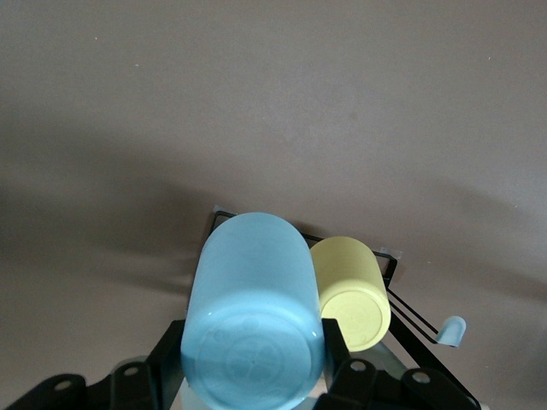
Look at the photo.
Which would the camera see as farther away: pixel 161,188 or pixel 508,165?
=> Probably pixel 508,165.
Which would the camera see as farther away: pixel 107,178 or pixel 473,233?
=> Probably pixel 473,233.
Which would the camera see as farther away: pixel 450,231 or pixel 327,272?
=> Probably pixel 450,231.
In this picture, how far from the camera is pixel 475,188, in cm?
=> Maybe 42.1cm.
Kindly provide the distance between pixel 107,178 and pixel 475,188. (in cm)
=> They're about 43.5cm apart.
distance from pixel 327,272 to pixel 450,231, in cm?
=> I'd say 24.9cm.
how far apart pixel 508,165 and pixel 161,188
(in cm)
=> Somewhere around 42.8cm.
